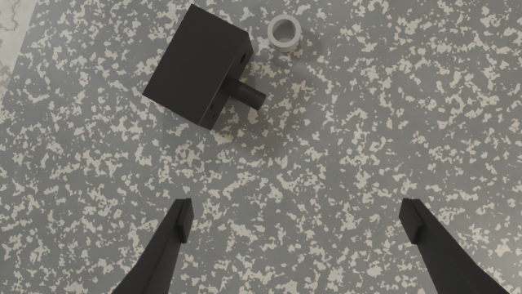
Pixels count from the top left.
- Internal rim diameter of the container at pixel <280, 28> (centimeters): 2.2 centimetres
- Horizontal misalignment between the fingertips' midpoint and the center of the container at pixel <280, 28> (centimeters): 13.8 centimetres
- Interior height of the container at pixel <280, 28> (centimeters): 1.4 centimetres
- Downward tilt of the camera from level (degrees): 86 degrees
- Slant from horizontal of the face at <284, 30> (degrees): 2 degrees
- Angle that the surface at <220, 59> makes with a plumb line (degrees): 90 degrees
